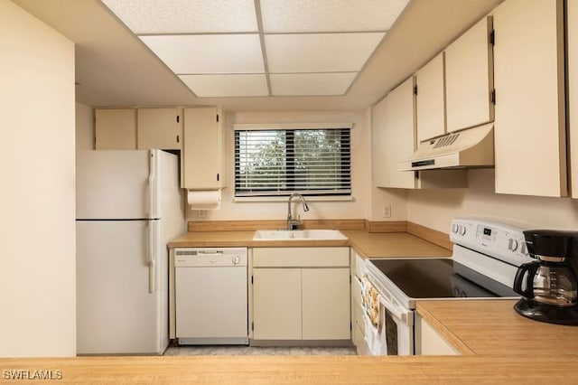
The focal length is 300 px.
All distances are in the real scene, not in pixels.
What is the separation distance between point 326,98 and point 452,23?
4.26 feet

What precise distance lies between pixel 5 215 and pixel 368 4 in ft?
5.78

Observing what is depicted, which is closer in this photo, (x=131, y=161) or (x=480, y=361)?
(x=480, y=361)

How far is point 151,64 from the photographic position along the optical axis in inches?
74.8

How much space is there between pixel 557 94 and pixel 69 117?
214 cm

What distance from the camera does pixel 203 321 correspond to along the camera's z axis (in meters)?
2.56

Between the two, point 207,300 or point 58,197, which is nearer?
point 58,197

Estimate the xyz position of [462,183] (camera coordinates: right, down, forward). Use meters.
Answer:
(1.17, -0.06, 2.01)

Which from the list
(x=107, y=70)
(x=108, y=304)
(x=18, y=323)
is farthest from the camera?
(x=108, y=304)

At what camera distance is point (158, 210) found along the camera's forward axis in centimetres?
240

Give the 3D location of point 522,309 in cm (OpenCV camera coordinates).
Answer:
(89, 45, 114)

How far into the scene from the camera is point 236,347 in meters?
2.60

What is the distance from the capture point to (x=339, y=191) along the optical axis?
3219mm

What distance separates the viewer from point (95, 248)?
2.35 m

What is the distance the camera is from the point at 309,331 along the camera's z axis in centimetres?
256

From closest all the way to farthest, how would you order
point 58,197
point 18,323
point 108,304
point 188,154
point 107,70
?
1. point 18,323
2. point 58,197
3. point 107,70
4. point 108,304
5. point 188,154

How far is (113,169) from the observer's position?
7.68 ft

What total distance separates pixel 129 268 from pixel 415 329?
6.93 feet

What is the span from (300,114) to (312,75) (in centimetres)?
109

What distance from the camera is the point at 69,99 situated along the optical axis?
157cm

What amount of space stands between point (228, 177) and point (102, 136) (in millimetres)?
1259

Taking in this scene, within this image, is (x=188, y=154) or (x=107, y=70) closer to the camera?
(x=107, y=70)

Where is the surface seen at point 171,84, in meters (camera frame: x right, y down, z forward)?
(-0.90, -0.82, 2.27)
